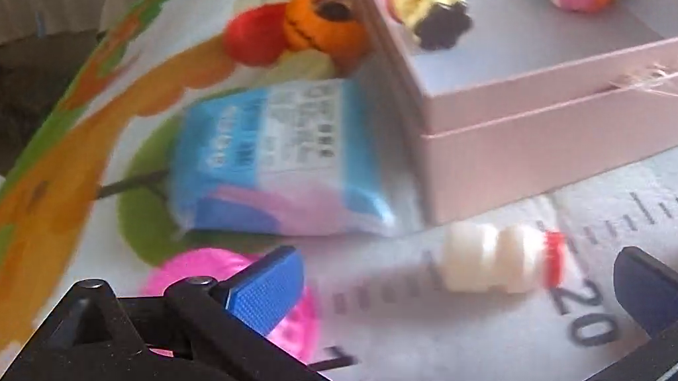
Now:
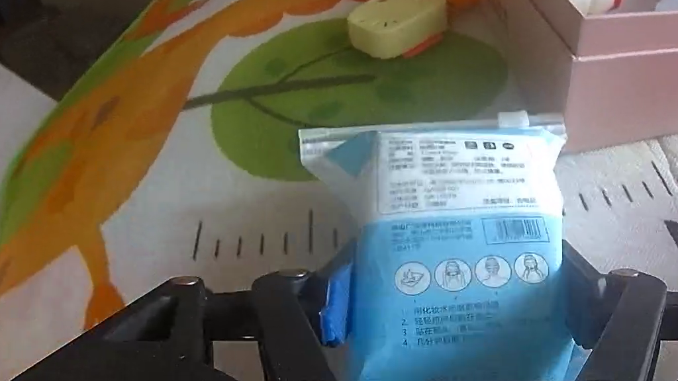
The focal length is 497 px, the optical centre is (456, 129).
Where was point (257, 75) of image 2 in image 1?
[158, 160]
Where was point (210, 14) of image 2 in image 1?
[125, 88]
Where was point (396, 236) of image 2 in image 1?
hidden
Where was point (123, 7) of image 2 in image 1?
[67, 63]
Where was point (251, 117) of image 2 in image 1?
[153, 205]
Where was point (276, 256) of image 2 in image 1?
hidden
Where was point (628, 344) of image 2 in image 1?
on the gripper
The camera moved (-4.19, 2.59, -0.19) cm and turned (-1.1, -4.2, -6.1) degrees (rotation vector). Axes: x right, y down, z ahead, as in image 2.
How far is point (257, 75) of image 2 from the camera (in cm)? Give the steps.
In image 1: (158, 160)
Lens distortion: too large to triangulate
Depth: about 26.6 cm
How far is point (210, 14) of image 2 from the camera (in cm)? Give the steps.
In image 1: (125, 88)
Lens distortion: too large to triangulate
Depth: about 36.3 cm
